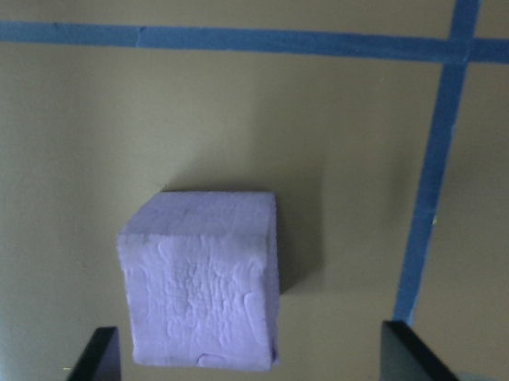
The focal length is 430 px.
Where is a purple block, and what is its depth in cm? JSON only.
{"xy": [200, 280], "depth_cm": 18.3}
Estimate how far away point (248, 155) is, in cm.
23.7
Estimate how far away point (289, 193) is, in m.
0.24
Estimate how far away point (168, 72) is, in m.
0.23
